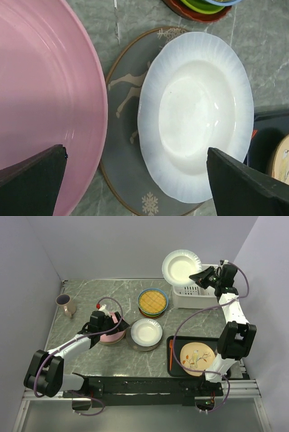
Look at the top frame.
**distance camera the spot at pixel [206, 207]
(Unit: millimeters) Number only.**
340

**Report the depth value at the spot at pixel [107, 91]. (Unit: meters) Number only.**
0.219

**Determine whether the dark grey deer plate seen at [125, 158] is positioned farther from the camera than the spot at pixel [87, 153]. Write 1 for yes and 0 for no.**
1

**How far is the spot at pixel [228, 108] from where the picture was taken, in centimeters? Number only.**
30.7

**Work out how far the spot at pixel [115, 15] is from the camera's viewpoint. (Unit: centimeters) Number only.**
24.9

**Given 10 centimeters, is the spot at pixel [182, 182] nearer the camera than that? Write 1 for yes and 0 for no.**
0

